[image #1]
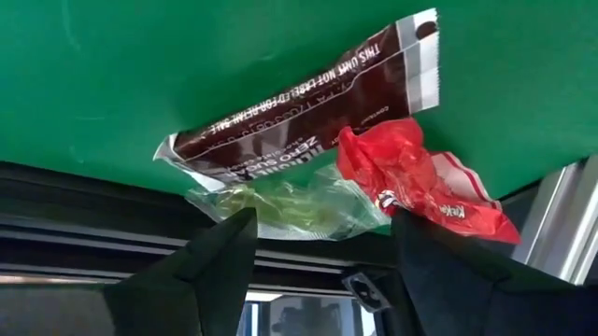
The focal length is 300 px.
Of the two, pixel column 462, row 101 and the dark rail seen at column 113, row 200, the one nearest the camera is pixel column 462, row 101.
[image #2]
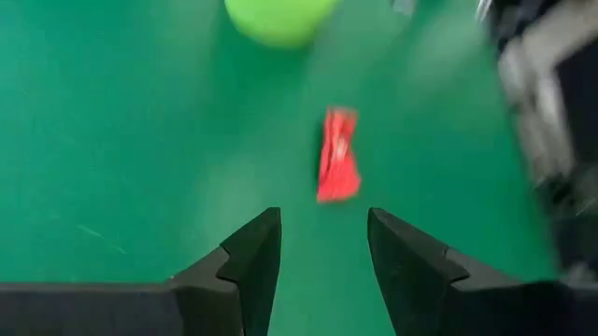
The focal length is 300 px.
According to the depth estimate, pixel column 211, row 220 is 245 millimeters from the camera.
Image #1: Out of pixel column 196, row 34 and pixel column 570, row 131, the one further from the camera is pixel column 570, row 131.
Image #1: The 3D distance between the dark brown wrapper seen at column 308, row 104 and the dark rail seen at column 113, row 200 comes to 81 millimeters.
